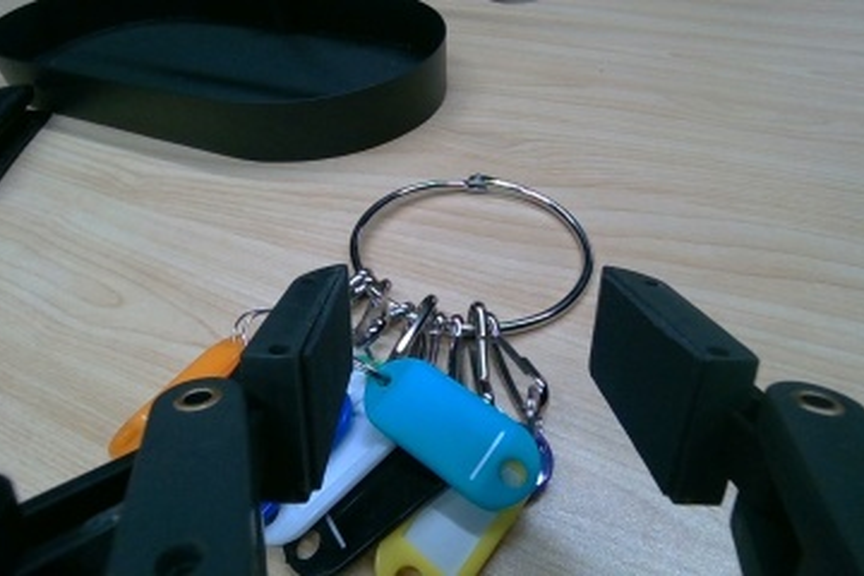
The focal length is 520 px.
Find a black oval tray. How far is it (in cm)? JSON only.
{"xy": [284, 114], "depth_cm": 22.9}
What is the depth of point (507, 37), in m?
0.350
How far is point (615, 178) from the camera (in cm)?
22.9
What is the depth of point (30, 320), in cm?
18.2
